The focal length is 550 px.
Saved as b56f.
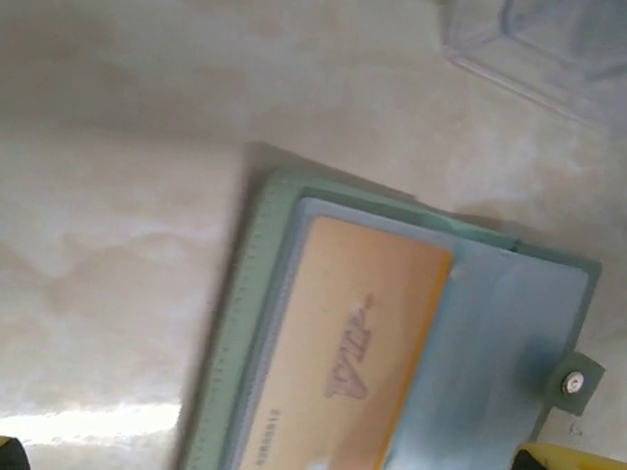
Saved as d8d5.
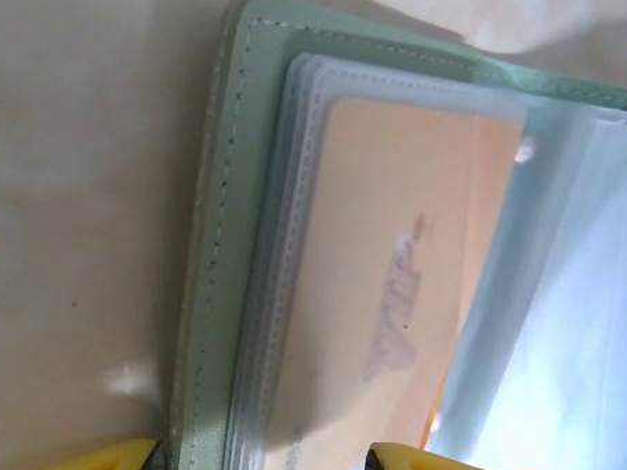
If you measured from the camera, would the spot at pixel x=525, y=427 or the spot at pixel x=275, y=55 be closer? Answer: The spot at pixel x=275, y=55.
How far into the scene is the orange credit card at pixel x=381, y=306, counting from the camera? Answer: 9.8 cm.
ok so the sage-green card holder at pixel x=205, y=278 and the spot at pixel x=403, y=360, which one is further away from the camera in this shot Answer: The spot at pixel x=403, y=360.
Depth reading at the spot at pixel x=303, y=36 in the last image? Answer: 7.9 cm.
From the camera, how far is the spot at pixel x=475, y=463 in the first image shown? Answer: 21.2 cm.
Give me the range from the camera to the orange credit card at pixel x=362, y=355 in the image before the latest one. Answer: 16.4 cm.
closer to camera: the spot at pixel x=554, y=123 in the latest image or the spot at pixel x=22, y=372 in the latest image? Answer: The spot at pixel x=22, y=372 in the latest image.
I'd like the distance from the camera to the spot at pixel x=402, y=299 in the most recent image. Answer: 10.1 cm.
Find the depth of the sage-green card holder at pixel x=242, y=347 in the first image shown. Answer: 14.6 cm.
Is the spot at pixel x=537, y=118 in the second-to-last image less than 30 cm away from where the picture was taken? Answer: Yes.
